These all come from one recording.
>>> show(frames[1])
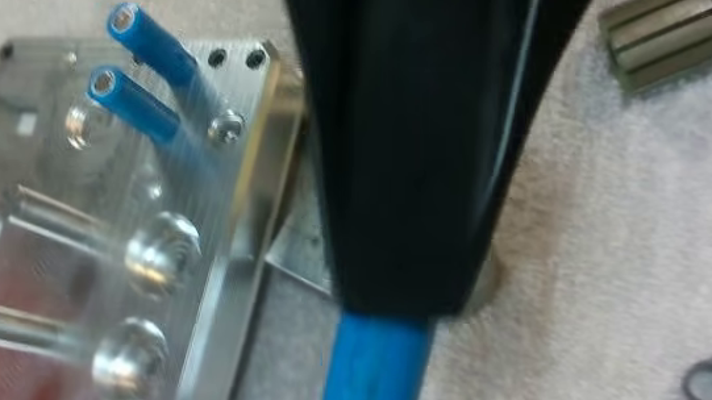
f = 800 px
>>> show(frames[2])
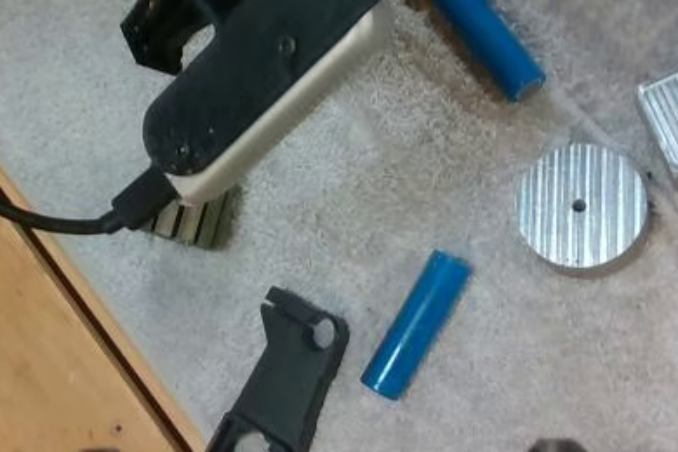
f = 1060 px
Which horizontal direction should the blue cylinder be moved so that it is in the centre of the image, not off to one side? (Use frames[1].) right
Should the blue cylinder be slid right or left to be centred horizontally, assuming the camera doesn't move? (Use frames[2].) left
